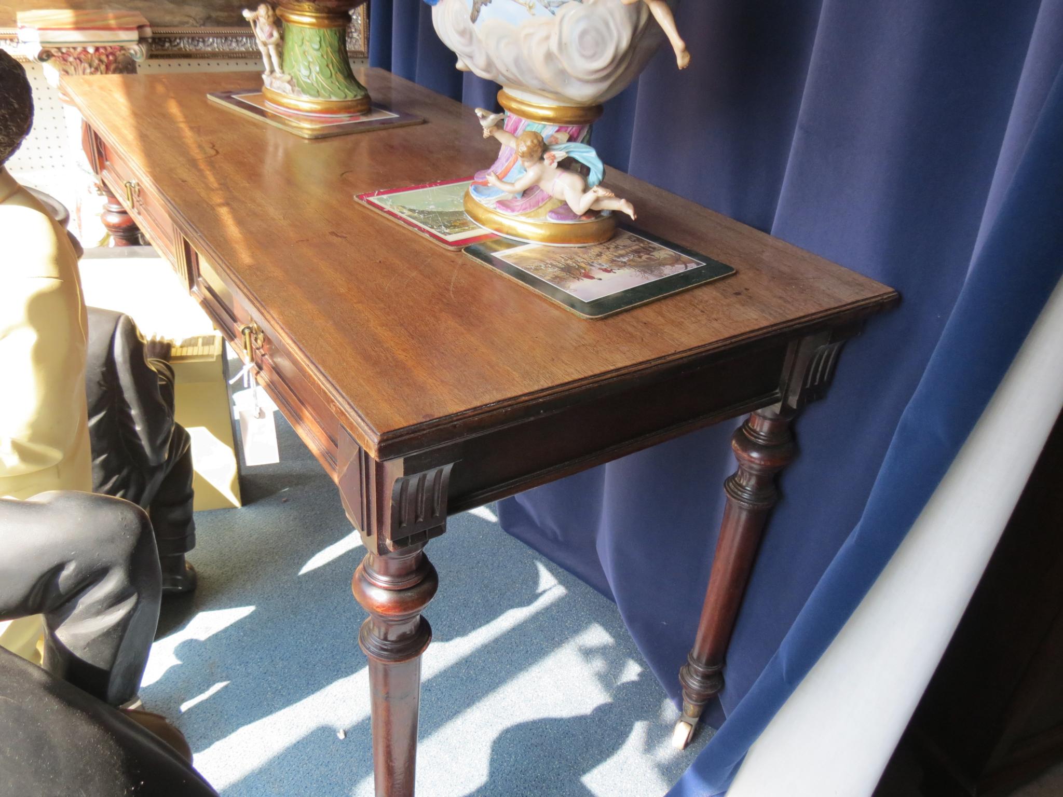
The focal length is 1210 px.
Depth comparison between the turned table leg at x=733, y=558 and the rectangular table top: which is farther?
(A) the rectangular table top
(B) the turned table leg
(B) the turned table leg
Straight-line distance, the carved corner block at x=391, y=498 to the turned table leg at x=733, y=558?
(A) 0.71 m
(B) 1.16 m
(A) 0.71 m
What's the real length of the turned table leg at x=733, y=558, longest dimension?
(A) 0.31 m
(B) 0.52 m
(B) 0.52 m
